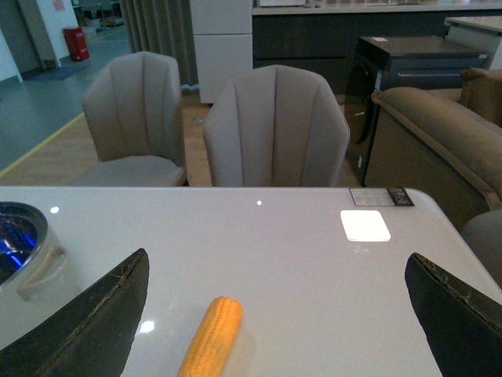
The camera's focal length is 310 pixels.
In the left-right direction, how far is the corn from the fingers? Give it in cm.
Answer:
left 5.6
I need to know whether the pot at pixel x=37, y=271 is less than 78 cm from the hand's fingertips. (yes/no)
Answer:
yes
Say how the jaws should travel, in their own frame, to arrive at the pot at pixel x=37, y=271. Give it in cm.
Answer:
left 26.7, down 20.0, forward 19.8
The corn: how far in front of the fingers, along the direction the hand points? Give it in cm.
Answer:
15.8
